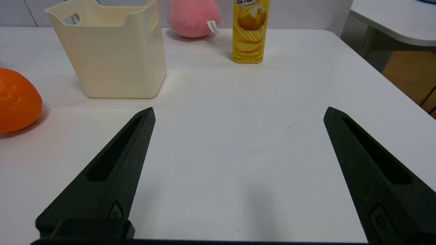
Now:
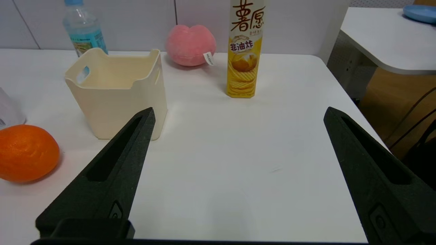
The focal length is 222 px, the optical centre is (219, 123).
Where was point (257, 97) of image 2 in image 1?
[266, 63]
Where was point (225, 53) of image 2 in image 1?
[230, 28]
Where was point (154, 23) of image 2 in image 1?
out of view
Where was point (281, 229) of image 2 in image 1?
[300, 183]
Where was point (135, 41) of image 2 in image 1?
hidden
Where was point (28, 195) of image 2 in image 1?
[1, 148]
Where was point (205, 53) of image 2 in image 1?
[209, 21]
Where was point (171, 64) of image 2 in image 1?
[173, 36]
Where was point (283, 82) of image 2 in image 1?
[294, 51]
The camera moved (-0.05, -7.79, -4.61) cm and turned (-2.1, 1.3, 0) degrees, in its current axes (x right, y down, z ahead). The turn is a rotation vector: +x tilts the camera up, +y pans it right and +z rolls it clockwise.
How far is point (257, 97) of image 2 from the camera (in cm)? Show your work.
In image 1: (266, 63)
Lens distortion: small
Corrected for the turn = (266, 63) rotated by (2.1, -1.3, 0) degrees = (261, 54)
Parallax in y = 54 - 97 = -43 px
Pixels from centre = 54 - 123 = -69 px
Depth = (focal length * move down - pixels from centre * move ahead) / parallax = (222 * (-7.79) - (-69) * (-4.61)) / (-43) = (-1729.38 - 318.09) / (-43) = -2047.47 / (-43) = 47.6 cm
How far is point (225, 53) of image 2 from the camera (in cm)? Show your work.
In image 1: (230, 28)
Lens distortion: small
Corrected for the turn = (230, 28) rotated by (2.1, -1.3, 0) degrees = (225, 18)
Parallax in y = 18 - 53 = -35 px
Pixels from centre = 18 - 123 = -105 px
Depth = (focal length * move down - pixels from centre * move ahead) / parallax = (222 * (-7.79) - (-105) * (-4.61)) / (-35) = (-1729.38 - 484.05) / (-35) = -2213.43 / (-35) = 63.2 cm
